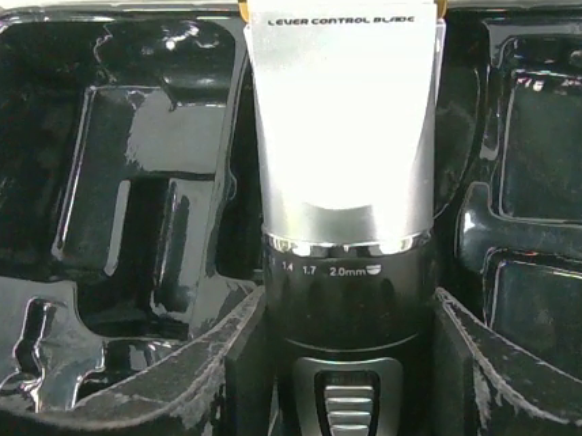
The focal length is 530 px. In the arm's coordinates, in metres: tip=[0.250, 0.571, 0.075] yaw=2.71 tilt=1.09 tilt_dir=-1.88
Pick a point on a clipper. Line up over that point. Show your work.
Clipper: at (341, 131)
Spot straight below the gripper: (352, 301)
Offset right in the image ≈ 0.009 m (as if seen from straight overhead; perspective puts the point's pixel left of the landing spot)
Offset up in the image ≈ 0.031 m
Image right, in the arm's axes = (cos(yaw), sin(yaw)) = (cos(2.71), sin(2.71)) = (-0.908, 0.418)
Image up, in the arm's axes = (-sin(yaw), cos(yaw)) = (-0.418, -0.908)
Move = offset right × image right + offset up × image up = 0.009 × (-0.908, 0.418) + 0.031 × (-0.418, -0.908) = (-0.021, -0.024) m
New position = tip + move = (0.250, 0.571) + (-0.021, -0.024) = (0.229, 0.547) m
Distance to move = √((-0.021)² + (-0.024)²) = 0.032 m
Lined up to begin with (within 0.02 m)? 0.032 ≥ 0.02, so no
